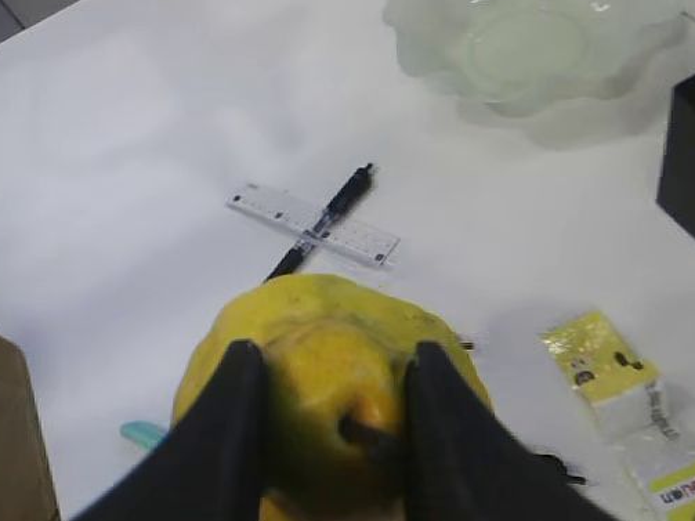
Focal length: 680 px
Give me the depth of point (11, 465). Report lengths in inches. Digits only. Answer: 53.2
How far apart are point (332, 516) and point (583, 360) in real space, point to point, in inches? Digits only. Answer: 12.8
What is the distance between the camera and point (583, 360), in inches? Digits only. Answer: 15.8
